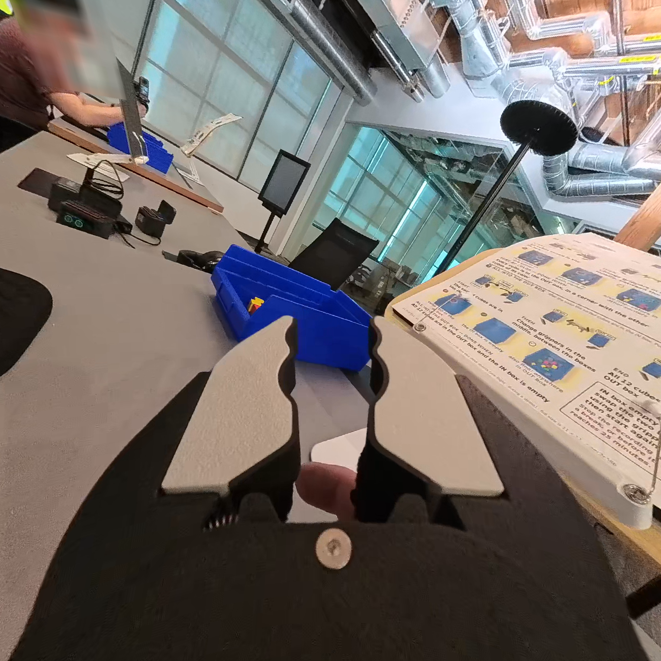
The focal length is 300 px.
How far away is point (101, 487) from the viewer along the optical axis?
2.40 inches

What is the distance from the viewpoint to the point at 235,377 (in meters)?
0.091

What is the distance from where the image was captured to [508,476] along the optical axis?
0.063m

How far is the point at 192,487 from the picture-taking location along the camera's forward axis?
0.201 ft

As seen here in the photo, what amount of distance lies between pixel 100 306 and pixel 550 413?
48.2 centimetres

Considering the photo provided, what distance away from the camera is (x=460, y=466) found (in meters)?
0.066

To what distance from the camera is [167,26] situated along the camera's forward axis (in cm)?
373.0

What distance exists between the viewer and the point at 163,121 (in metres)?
4.140

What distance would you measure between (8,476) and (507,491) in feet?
0.862

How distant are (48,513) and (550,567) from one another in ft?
0.801

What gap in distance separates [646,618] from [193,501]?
2956 millimetres

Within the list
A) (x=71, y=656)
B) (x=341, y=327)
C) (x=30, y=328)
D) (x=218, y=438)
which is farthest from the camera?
(x=341, y=327)

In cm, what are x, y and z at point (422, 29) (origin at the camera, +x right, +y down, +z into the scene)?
(89.6, -290.1, 301.7)

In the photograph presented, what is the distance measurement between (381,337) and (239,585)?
8.4 cm

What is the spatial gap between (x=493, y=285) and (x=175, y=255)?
75.6 centimetres

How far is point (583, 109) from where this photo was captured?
2802mm

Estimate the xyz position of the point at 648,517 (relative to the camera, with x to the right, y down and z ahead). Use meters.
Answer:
(0.191, 0.113, 0.173)

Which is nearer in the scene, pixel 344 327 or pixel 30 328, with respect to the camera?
pixel 30 328

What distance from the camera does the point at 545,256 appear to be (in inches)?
15.23

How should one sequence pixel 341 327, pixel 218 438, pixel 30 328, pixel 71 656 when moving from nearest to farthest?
pixel 71 656 → pixel 218 438 → pixel 30 328 → pixel 341 327

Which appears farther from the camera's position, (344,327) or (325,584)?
(344,327)

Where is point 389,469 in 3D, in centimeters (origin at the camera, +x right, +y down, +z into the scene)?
(1.4, 3.3, 6.8)

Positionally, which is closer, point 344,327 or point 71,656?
point 71,656
